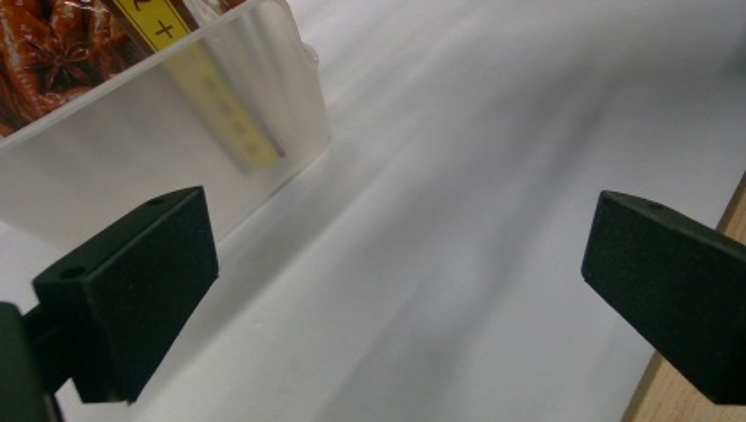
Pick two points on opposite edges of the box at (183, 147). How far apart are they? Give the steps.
True size ≈ 12.5 cm
Edge pixels: (31, 234), (316, 72)
Size in pixels = √((316 - 31)² + (234 - 72)²) = 328 px
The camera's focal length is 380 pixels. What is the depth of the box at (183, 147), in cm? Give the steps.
Distance = focal length × true size / size in pixels = 380 × 12.5 / 328 = 14.5 cm
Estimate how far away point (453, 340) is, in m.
0.144
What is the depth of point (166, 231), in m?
0.068
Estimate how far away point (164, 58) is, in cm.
12.5
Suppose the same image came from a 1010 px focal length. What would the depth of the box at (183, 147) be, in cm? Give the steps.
Distance = focal length × true size / size in pixels = 1010 × 12.5 / 328 = 38.5 cm
